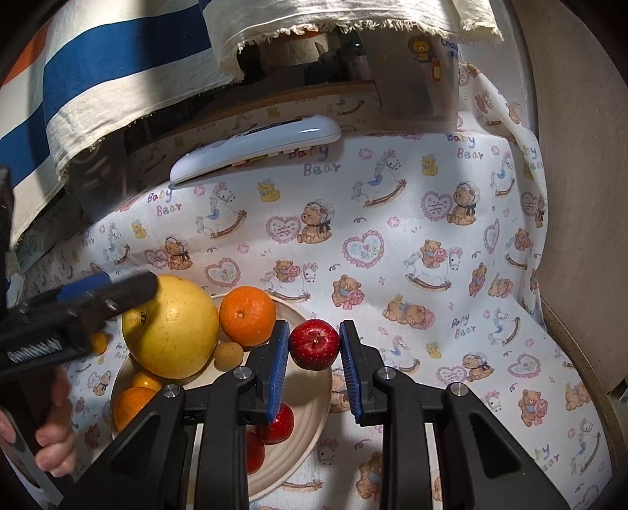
i need the depth for pixel (313, 434)
Measure in mm. Tell me briefly. It's roughly 111 mm from the lens.
please estimate depth for pixel (413, 68)
Measure in mm. Tell me briefly. Depth: 135 mm.
i need the depth for pixel (495, 322)
Measure in mm. Tell me briefly. The camera is 197 mm from pixel (495, 322).
For pixel (143, 275) and pixel (461, 243), whose distance to the camera is larger? Tell me briefly. Pixel (461, 243).
Find the distance between pixel (372, 297) and the camera. Measure in mm. Tell me briefly. It's about 218 mm away.
What's the range from the camera to pixel (412, 249) in mm? Tell me briefly. Its depth is about 192 mm.
How far would I have to move to get from pixel (495, 322) to pixel (461, 243) in a straight line in mm? Tell me briefly. Estimated: 104 mm.
